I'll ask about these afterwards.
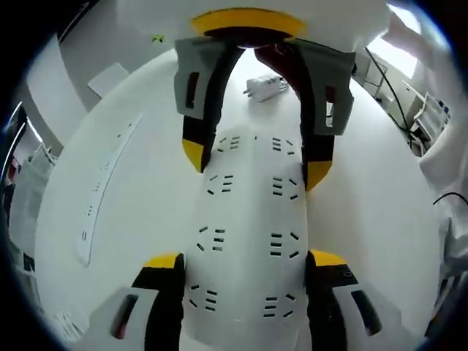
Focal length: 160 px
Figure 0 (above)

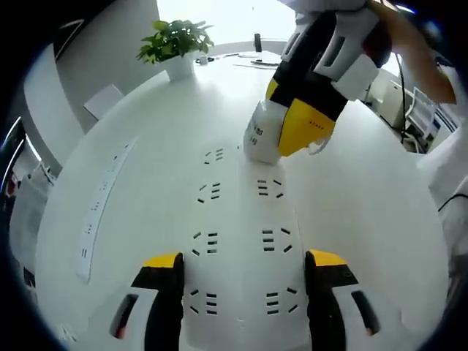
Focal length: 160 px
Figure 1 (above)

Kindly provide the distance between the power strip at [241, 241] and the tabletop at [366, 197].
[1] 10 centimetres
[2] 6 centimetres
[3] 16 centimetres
3
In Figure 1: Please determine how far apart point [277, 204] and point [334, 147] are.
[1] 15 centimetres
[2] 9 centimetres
1
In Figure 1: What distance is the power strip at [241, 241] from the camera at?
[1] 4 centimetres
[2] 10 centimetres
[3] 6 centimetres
2
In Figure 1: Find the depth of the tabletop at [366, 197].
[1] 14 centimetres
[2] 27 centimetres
1
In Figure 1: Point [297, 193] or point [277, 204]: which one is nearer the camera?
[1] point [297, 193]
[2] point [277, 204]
2
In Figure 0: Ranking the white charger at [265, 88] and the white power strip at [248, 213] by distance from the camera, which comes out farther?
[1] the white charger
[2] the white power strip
1
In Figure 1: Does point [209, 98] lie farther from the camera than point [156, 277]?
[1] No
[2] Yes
2
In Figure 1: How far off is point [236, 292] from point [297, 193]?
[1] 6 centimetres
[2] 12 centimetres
2
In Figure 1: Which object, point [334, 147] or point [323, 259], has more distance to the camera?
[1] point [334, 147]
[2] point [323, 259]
1
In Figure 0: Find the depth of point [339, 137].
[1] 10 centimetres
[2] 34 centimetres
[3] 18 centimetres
3
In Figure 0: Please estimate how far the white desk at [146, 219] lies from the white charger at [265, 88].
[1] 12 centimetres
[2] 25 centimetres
2
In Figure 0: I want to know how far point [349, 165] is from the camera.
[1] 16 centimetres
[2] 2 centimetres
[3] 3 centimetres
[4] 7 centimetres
1
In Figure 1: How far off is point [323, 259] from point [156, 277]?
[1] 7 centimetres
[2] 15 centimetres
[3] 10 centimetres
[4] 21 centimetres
3
